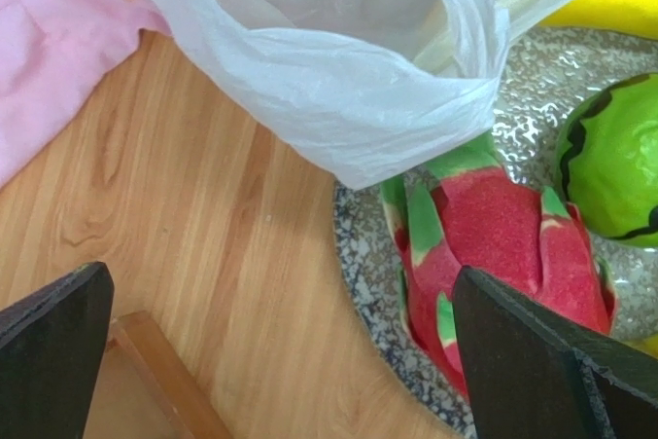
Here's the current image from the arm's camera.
### Reading this image like a line of Arabic text, which would you reach first, the green round fruit seen at x=653, y=152 or the dragon fruit seen at x=498, y=227?
the green round fruit

### For someone standing in front of the camera and facing it, is the dragon fruit seen at x=498, y=227 to their left or right?
left

### Suppose you tipped the photo onto its side so its top edge faced right. Which of the dragon fruit seen at x=498, y=227 or the green round fruit seen at x=653, y=152 would sit nearer the right edge?
the green round fruit

